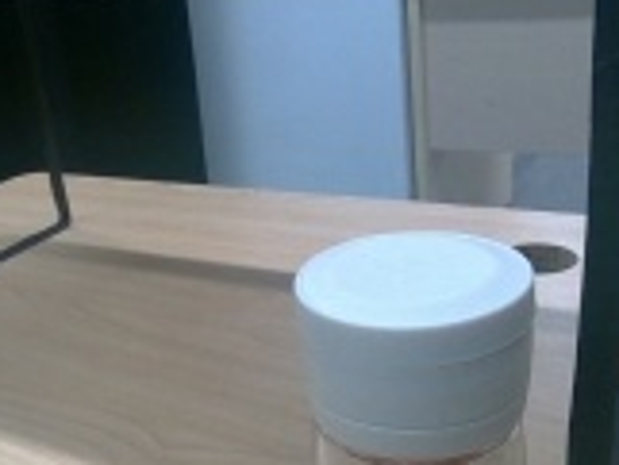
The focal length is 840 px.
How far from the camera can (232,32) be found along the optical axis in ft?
7.25

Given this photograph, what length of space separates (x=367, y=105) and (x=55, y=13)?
2.493ft

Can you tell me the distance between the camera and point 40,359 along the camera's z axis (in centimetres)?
58.6

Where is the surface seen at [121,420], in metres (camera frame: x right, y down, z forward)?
(-0.116, 0.116, 0.499)

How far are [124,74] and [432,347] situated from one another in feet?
6.00

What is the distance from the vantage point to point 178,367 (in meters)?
0.56

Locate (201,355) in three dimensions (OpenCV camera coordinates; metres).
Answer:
(-0.076, 0.086, 0.577)

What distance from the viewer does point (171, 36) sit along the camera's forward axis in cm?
208.8

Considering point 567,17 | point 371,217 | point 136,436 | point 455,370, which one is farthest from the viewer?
point 567,17

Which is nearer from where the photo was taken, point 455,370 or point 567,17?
point 455,370

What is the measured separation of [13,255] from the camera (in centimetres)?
80.0

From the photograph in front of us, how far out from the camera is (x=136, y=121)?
199.9 centimetres

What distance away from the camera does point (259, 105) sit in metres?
2.24

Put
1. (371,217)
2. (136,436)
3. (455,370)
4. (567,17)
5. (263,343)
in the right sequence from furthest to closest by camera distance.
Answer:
(567,17) > (371,217) > (263,343) > (136,436) > (455,370)

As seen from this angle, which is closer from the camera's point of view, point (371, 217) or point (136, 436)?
point (136, 436)

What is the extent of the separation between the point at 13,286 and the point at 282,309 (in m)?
0.26

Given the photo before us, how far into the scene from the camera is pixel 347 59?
81.33 inches

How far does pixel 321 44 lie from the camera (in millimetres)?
2089

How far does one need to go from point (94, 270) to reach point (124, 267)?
28mm

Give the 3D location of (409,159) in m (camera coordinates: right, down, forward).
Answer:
(0.236, -0.173, 2.062)

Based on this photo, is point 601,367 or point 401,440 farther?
point 601,367

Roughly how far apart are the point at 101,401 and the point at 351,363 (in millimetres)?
328

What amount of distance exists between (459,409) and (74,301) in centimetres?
50.4
